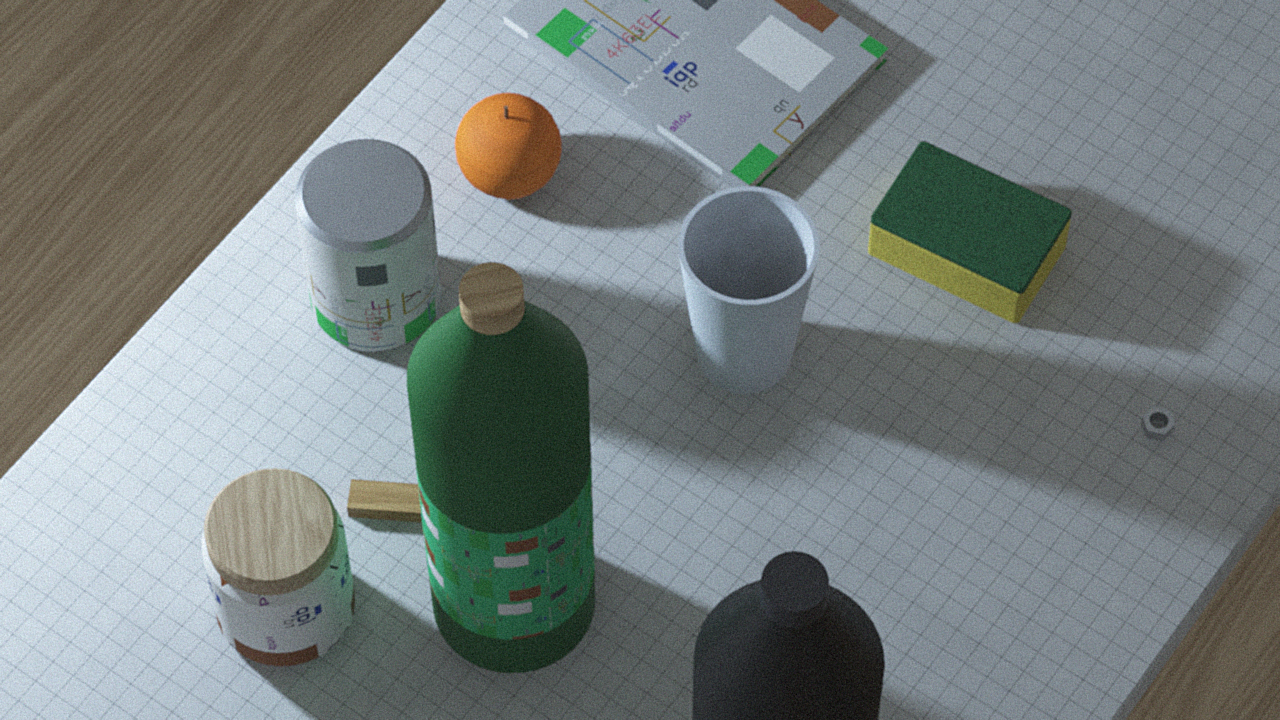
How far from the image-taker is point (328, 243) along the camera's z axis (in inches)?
74.56

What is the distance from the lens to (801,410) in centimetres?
196.3

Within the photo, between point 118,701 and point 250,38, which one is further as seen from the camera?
point 250,38

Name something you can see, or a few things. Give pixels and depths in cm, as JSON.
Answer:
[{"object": "sponge", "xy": [969, 231], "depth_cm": 197.8}, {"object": "block", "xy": [384, 500], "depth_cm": 192.1}]

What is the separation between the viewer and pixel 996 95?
2.074 m

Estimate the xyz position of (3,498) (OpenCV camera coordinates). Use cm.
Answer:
(-34.8, 7.6, 193.5)

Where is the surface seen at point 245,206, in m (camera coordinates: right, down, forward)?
(-0.338, -0.131, 3.027)

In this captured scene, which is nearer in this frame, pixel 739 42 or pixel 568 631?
pixel 568 631

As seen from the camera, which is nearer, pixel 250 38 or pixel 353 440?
pixel 353 440

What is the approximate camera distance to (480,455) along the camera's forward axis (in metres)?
1.681

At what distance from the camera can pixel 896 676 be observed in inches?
73.90

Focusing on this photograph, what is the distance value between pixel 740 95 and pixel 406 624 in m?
0.385

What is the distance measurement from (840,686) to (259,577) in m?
0.356

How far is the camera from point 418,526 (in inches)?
75.80

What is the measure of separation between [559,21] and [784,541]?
1.196 feet

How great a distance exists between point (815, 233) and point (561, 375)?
25.9 centimetres

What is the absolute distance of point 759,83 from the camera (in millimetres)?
2063

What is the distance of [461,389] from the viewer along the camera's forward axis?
1.666 meters
